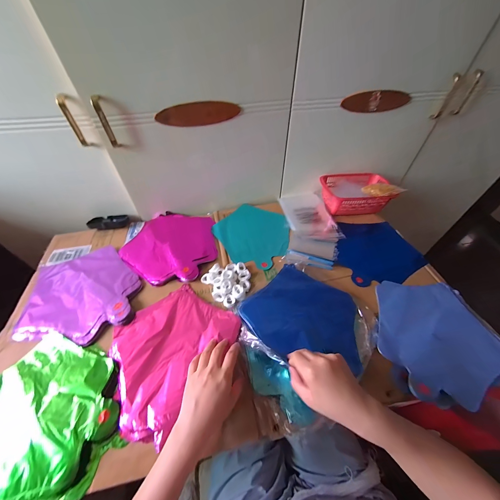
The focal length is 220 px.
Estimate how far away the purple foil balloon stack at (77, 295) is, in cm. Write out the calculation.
Opposite edges: (12, 329), (141, 285)
Actual size ≈ 31.1 cm
Size in pixels = sqrt((141 - 12)^2 + (329 - 285)^2) = 136 px
Distance = focal length * actual size / size in pixels = 220 * 31.1 / 136 = 50.3 cm
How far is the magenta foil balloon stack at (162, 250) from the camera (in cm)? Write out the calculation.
Opposite edges: (118, 252), (217, 252)
Actual size ≈ 27.3 cm
Size in pixels = 217 - 118 = 99 px
Distance = focal length * actual size / size in pixels = 220 * 27.3 / 99 = 60.7 cm
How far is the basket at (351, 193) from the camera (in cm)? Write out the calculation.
Opposite edges: (322, 199), (397, 194)
Actual size ≈ 23.9 cm
Size in pixels = sqrt((397 - 322)^2 + (199 - 194)^2) = 75 px
Distance = focal length * actual size / size in pixels = 220 * 23.9 / 75 = 70.1 cm
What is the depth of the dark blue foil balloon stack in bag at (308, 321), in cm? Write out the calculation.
Opposite edges: (238, 307), (362, 370)
Actual size ≈ 28.7 cm
Size in pixels = sqrt((362 - 238)^2 + (370 - 307)^2) = 139 px
Distance = focal length * actual size / size in pixels = 220 * 28.7 / 139 = 45.4 cm
